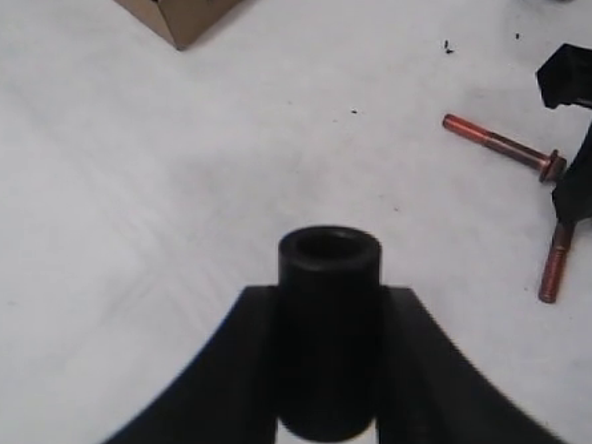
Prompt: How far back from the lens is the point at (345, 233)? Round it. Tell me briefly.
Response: The estimated depth of the point at (345, 233) from the camera is 0.12 m.

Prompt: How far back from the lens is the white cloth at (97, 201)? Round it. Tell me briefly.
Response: The estimated depth of the white cloth at (97, 201) from the camera is 0.40 m.

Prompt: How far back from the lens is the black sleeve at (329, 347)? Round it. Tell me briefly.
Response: The estimated depth of the black sleeve at (329, 347) from the camera is 0.11 m.

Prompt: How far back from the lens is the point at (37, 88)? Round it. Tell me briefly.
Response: The estimated depth of the point at (37, 88) from the camera is 0.44 m.

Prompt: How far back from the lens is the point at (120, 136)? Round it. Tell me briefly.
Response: The estimated depth of the point at (120, 136) from the camera is 0.42 m.

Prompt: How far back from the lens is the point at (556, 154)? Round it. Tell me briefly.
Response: The estimated depth of the point at (556, 154) from the camera is 0.37 m.

